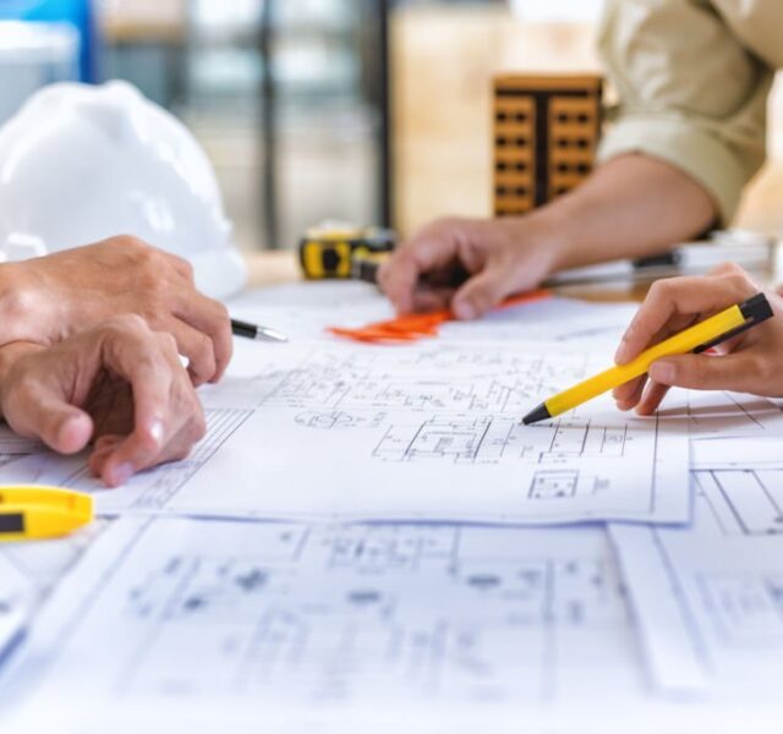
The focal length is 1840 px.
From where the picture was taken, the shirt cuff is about 1502 mm away.
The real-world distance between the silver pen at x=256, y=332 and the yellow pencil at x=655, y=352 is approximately 289 mm.
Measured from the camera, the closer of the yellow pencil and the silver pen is the yellow pencil.
